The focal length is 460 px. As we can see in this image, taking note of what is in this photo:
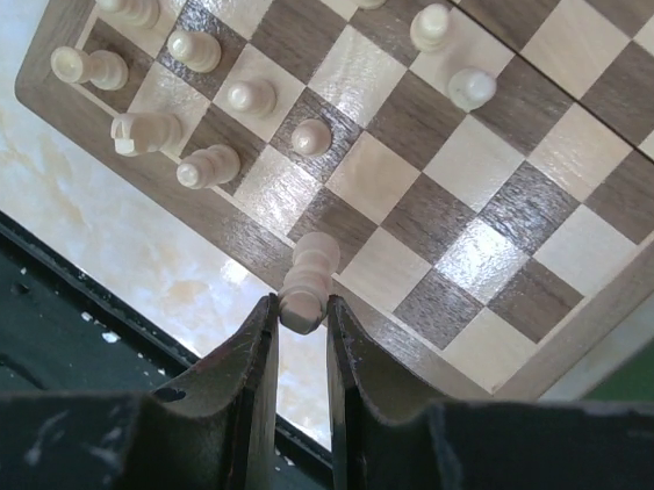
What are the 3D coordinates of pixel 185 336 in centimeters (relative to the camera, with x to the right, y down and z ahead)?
(-8.2, 5.3, 26.1)

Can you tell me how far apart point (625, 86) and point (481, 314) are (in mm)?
109

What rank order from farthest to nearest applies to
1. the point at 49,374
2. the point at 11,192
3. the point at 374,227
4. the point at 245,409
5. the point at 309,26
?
the point at 49,374
the point at 11,192
the point at 374,227
the point at 309,26
the point at 245,409

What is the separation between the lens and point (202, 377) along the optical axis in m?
0.081

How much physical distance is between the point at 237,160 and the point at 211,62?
0.138 ft

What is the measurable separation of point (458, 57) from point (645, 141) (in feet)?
0.269

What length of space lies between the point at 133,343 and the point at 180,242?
0.237 feet

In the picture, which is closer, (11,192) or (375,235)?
(375,235)

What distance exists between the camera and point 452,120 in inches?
7.45

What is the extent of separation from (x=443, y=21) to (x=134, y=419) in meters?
0.161

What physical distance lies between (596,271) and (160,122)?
0.647 ft

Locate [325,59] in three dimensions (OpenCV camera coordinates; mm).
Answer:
(-1, -77, 188)

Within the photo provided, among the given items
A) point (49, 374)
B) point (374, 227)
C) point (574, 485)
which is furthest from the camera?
point (49, 374)

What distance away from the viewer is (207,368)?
3.40 inches

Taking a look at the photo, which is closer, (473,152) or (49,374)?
(473,152)

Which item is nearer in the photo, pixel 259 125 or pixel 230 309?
pixel 259 125

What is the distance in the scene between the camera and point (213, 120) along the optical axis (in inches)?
7.90

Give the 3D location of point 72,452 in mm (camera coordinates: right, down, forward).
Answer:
(-18, 14, 31)

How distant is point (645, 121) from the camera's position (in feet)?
0.594

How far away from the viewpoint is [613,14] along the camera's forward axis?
173 millimetres

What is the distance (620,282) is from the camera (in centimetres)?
20.0

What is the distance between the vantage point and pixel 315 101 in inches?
7.62

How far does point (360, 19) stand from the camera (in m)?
0.183
